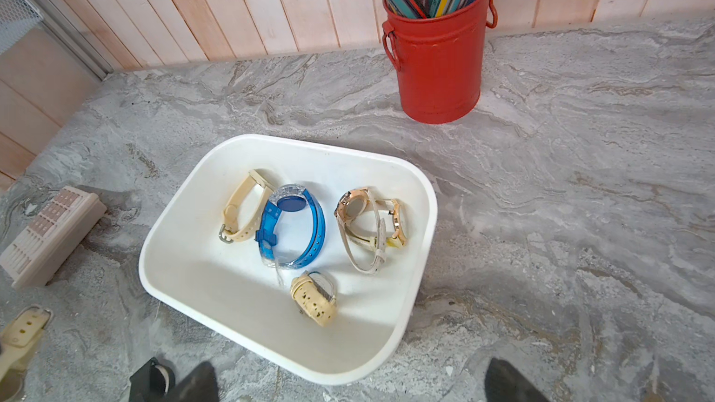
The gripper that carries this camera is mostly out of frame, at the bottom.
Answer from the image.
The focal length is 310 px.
remaining TCP advance to the blue watch ... 0.222 meters.
fingertips → the white storage box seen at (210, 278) ... 0.269 meters.
side shift to align with the blue watch ... Left by 0.067 meters.
